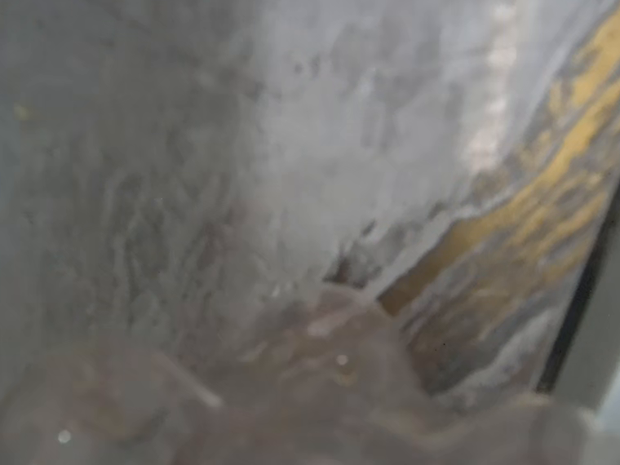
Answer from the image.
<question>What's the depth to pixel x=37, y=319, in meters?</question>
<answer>I'd estimate 0.07m.</answer>
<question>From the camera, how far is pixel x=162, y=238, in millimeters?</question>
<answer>Close to 66mm.</answer>
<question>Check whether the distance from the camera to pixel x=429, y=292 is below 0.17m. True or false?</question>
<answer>True</answer>
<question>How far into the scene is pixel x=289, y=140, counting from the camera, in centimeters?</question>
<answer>That's 6cm.</answer>
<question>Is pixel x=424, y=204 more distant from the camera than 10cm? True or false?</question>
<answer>False</answer>
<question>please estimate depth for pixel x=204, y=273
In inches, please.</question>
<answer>3in.</answer>
